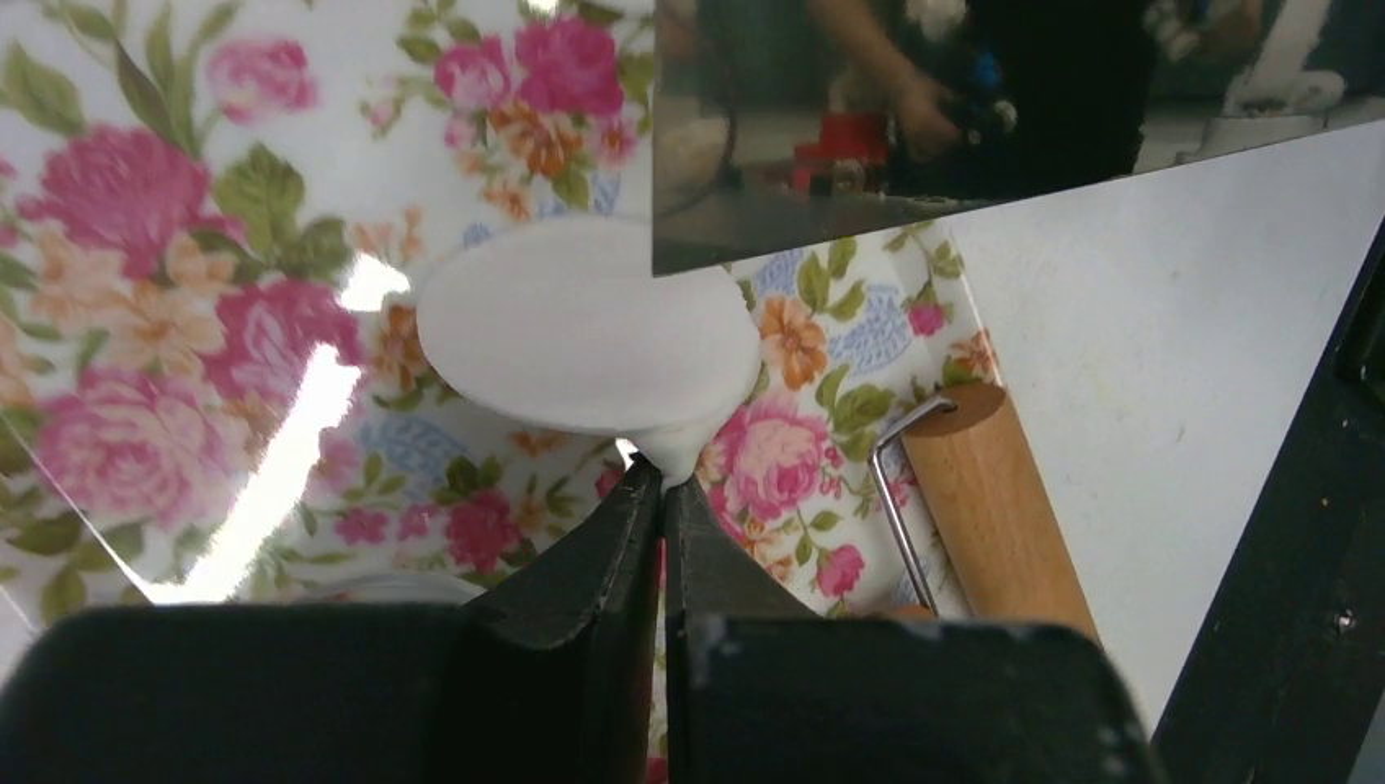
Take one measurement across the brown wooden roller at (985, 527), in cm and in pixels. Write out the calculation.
Real size ≈ 3.1 cm
Opposite edges: (944, 543), (1049, 503)
Apparent size = √((1049 − 944)² + (543 − 503)²) = 112 px
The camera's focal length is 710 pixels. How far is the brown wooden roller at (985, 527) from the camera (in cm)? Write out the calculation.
Distance from the camera = focal length × real size ÷ apparent size = 710 × 3.1 ÷ 112 = 19.7 cm
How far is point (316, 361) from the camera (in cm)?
14.7
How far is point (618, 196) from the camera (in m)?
0.168
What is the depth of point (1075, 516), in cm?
24.0
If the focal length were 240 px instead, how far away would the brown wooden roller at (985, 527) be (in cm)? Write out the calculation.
Distance from the camera = focal length × real size ÷ apparent size = 240 × 3.1 ÷ 112 = 6.6 cm
